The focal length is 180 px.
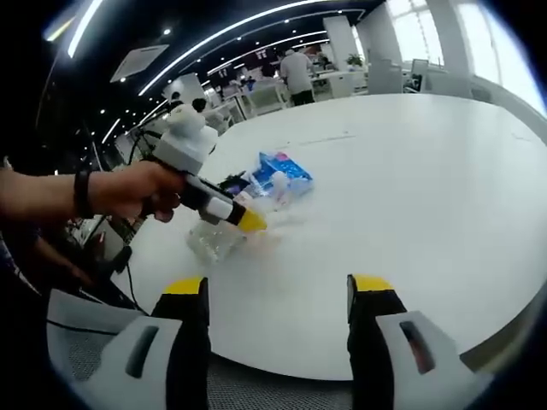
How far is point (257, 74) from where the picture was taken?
2435 mm

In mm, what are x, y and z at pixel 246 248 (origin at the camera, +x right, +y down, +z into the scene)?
(-51, 79, 301)

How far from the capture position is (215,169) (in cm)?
63.2

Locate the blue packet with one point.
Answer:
(284, 174)

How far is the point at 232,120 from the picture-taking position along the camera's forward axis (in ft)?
9.64

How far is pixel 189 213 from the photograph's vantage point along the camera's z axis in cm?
45.8

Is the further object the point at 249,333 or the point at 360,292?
the point at 249,333

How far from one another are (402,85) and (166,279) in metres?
2.46

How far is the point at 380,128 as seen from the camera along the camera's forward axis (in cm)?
47.1

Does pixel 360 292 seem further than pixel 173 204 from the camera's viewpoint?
No

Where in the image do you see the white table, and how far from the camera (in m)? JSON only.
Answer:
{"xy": [410, 188], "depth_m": 0.266}

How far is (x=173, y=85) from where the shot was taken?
4.16 metres

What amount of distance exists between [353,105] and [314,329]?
0.90m

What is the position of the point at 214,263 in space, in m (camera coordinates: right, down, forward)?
(-0.109, 0.109, 0.296)

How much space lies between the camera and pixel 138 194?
0.17m

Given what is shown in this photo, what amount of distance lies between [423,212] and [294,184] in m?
0.24

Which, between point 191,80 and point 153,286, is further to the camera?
point 191,80

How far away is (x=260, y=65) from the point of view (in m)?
2.49

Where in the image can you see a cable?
[128,268]

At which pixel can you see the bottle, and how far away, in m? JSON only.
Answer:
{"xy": [214, 241], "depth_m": 0.298}

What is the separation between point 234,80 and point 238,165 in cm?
338.7
